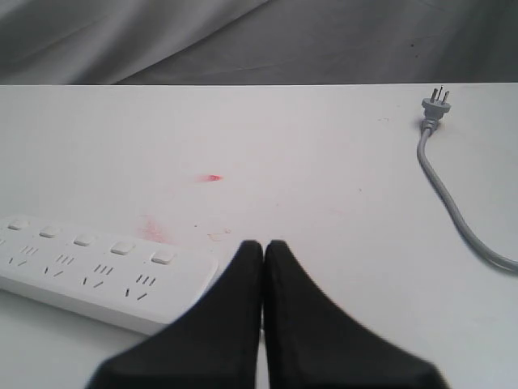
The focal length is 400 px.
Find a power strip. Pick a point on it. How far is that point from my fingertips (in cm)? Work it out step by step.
Where the fingertips would meet: at (263, 290), depth ≈ 12.0 cm
Power strip: at (133, 284), depth ≈ 31.3 cm
Ahead = object depth - fingertip depth = 31.3 - 12.0 = 19.3 cm
Right of the fingertips ≈ -9.9 cm
Down from the fingertips ≈ 4.9 cm
Distance = sqrt(ahead^2 + right^2 + down^2) = sqrt(19.3^2 + (-9.9)^2 + 4.9^2) = 22.2 cm
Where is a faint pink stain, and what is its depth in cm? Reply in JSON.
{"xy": [151, 231], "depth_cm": 40.8}
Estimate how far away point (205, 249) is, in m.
0.379
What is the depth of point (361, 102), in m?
0.609
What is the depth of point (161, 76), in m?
1.312
